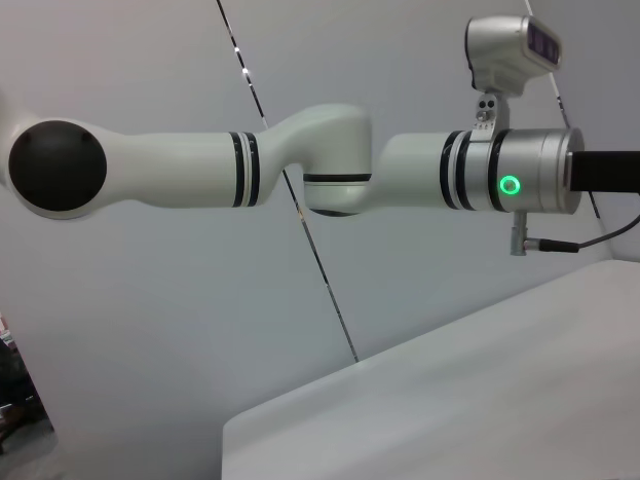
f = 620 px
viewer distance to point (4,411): 171.0 inches
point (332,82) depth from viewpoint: 32.8 inches
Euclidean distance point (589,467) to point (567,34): 22.8 inches
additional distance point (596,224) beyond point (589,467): 18.6 inches
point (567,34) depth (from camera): 32.1 inches
